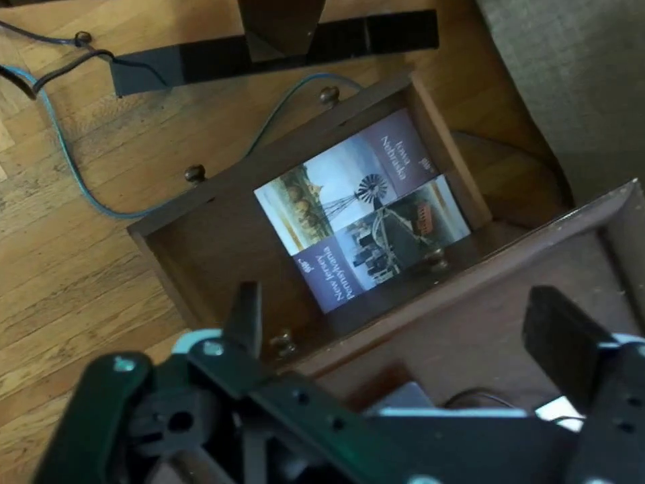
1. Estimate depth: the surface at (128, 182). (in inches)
41 inches
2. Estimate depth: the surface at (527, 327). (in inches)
6 inches
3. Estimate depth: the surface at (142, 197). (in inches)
42 inches
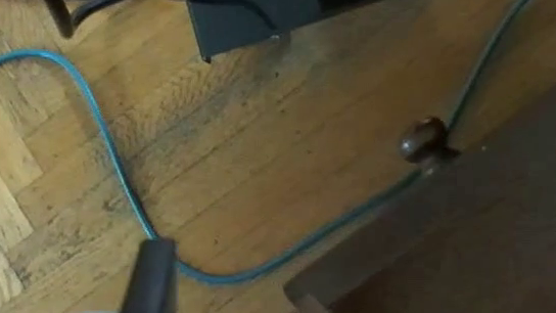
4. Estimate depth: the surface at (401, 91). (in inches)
34 inches
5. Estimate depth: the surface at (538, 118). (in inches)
14 inches
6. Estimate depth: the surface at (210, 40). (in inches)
31 inches
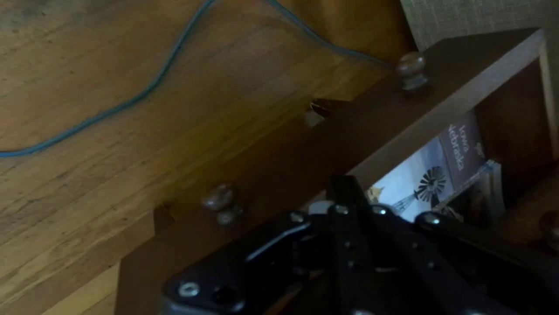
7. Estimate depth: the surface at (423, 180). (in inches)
12 inches
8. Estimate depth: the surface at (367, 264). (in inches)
4 inches
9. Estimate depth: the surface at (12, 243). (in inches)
23 inches
